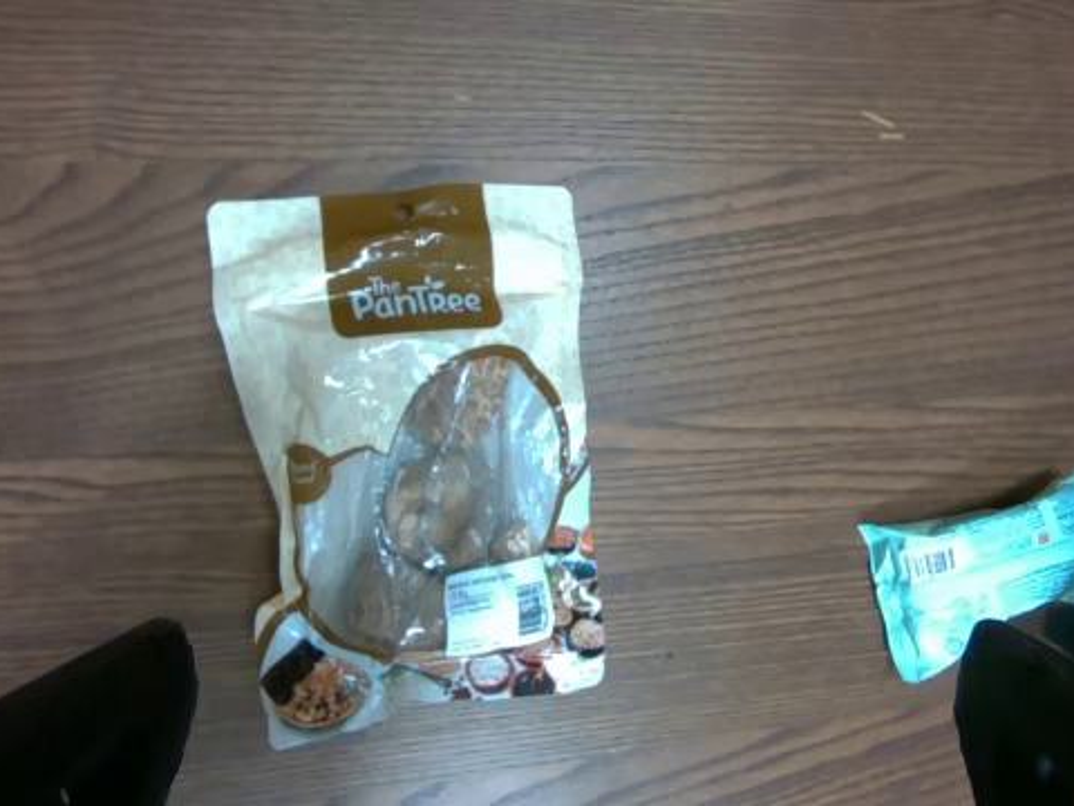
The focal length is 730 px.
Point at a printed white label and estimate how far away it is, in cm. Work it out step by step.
Position in the image: (500, 596)
Endpoints: (446, 617), (549, 597)
Size in the image = √((549 − 446)² + (617 − 597)²) = 105 px
True size ≈ 4.6 cm
Distance = focal length × true size ÷ size in the image = 730 × 4.6 ÷ 105 = 32.0 cm
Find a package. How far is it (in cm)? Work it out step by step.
Position in the image: (399, 294)
Endpoints: (390, 193), (432, 701)
Size in the image = √((432 − 390)² + (701 − 193)²) = 510 px
True size ≈ 21.8 cm
Distance = focal length × true size ÷ size in the image = 730 × 21.8 ÷ 510 = 31.2 cm
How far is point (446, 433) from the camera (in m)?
0.304
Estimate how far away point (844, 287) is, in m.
0.368
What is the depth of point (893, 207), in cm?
37.2
